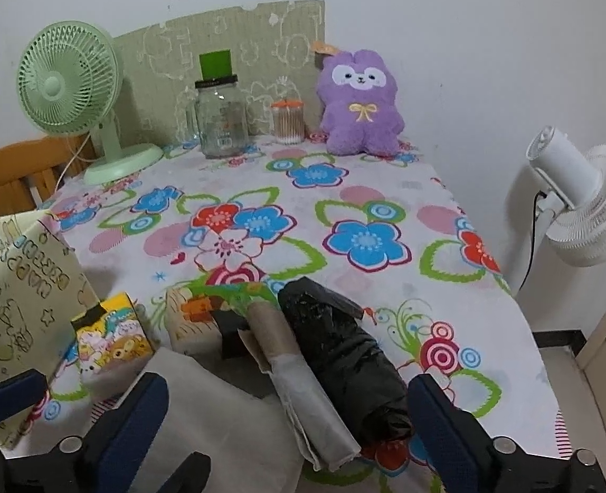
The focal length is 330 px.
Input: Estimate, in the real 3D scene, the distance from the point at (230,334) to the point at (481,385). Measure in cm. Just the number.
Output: 15.7
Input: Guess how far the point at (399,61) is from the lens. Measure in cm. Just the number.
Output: 54.3
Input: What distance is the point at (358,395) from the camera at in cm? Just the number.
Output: 14.3
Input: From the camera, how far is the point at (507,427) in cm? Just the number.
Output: 14.1
